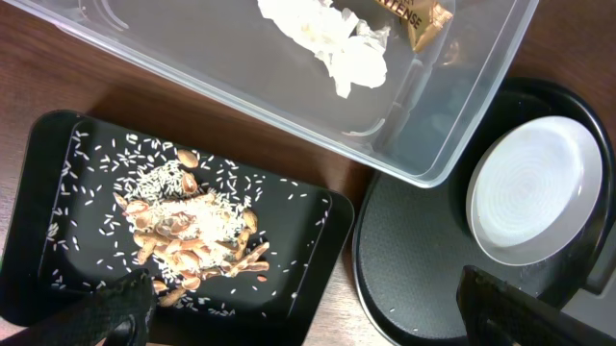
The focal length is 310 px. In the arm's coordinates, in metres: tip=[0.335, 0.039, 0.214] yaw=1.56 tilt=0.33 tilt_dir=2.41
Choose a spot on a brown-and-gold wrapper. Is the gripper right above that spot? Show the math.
Brown-and-gold wrapper: at (424, 15)
Spot straight below the gripper: (258, 160)
Offset right in the picture ≈ 0.150 m
Offset up in the picture ≈ 0.135 m
Picture right, in the arm's axes = (cos(yaw), sin(yaw)) = (cos(1.56), sin(1.56)) = (0.011, 1.000)
Picture up, in the arm's axes = (-sin(yaw), cos(yaw)) = (-1.000, 0.011)
Move = offset right · picture right + offset up · picture up = 0.150 · (0.011, 1.000) + 0.135 · (-1.000, 0.011) = (-0.133, 0.151) m
Target = tip + move = (0.335, 0.039) + (-0.133, 0.151) = (0.202, 0.190) m
Distance to move = √((-0.133)² + 0.151²) = 0.201 m
Lined up (within 0.02 m)? 0.201 ≥ 0.02, so no
